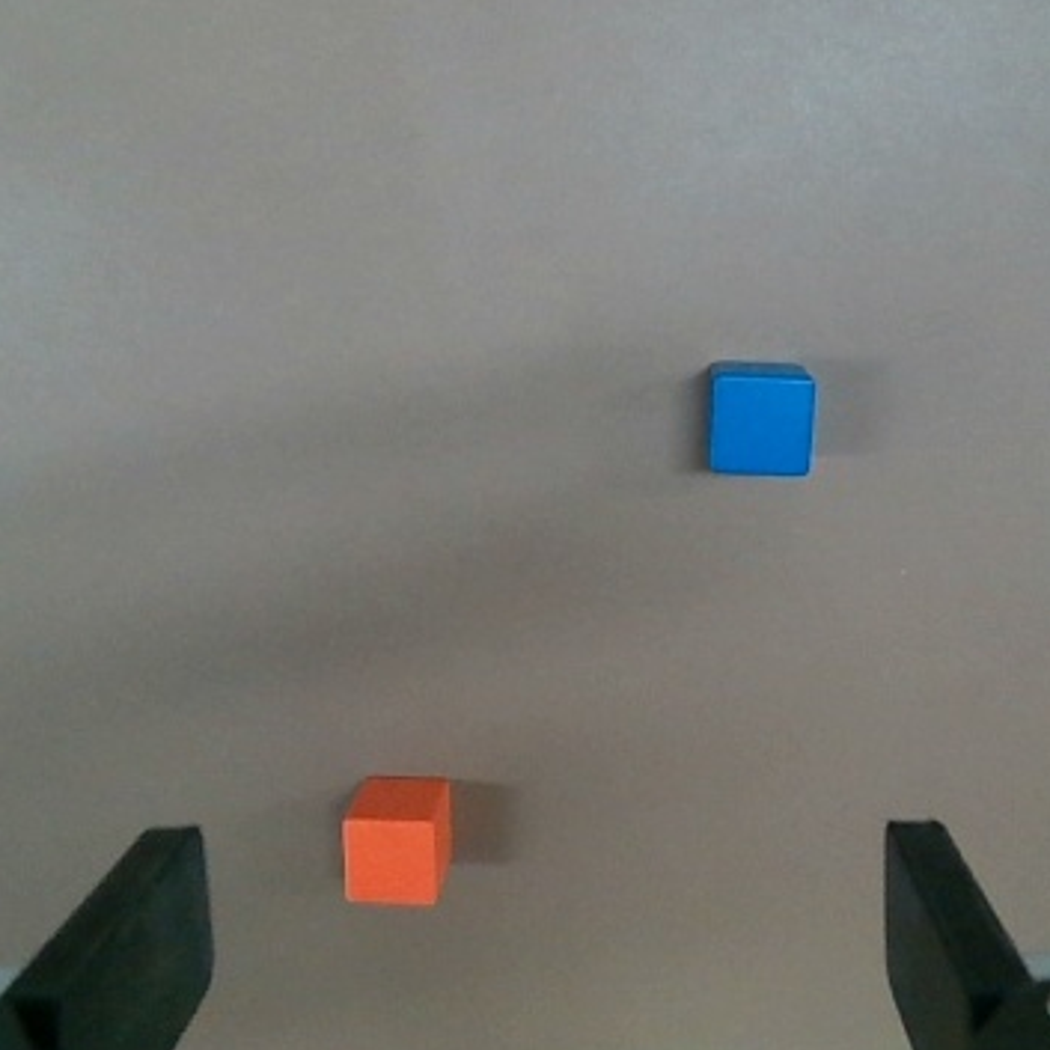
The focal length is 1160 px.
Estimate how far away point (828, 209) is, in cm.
58.5
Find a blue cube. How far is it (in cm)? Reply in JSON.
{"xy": [757, 420], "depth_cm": 56.2}
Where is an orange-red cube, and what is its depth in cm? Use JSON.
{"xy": [397, 840], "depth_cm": 61.2}
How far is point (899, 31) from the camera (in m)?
0.56
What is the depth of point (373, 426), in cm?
62.0
